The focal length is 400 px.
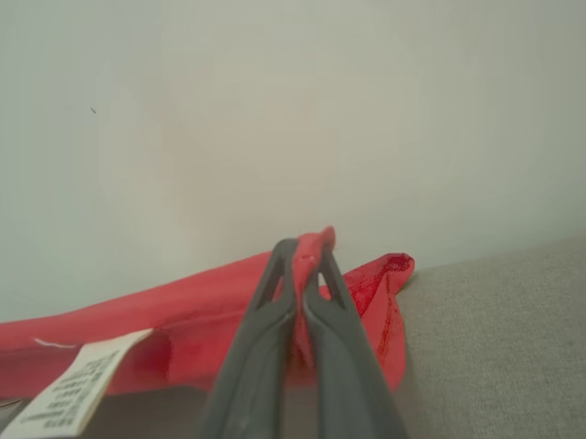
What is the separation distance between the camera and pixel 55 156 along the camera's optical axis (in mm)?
577

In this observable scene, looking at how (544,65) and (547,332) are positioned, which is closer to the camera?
(547,332)

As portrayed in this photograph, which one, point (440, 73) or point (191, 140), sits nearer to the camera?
point (440, 73)

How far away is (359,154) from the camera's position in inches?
18.51

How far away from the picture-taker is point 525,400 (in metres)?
0.190

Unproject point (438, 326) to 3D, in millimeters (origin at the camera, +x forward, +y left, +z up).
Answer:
(268, -102, -75)

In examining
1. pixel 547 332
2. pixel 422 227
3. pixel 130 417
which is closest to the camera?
pixel 547 332

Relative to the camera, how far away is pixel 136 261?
616 mm

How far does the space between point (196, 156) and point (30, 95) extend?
0.790 feet

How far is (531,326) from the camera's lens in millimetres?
236

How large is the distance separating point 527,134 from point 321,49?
9.51 inches

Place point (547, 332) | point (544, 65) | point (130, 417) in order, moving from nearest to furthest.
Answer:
point (547, 332), point (130, 417), point (544, 65)

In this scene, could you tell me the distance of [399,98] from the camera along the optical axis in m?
0.435

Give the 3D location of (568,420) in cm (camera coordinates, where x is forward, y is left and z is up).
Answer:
(17.2, -13.1, -9.6)

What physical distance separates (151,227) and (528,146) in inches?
19.73

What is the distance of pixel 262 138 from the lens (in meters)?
0.491

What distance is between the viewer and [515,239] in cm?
46.0

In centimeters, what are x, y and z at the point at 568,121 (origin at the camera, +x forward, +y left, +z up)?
(40.1, -29.2, 10.5)

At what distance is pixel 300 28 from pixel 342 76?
0.220ft

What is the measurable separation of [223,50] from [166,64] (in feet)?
0.244

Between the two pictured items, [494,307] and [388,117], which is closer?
[494,307]

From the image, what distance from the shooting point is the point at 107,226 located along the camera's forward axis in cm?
60.3

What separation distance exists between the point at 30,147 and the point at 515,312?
2.096 feet
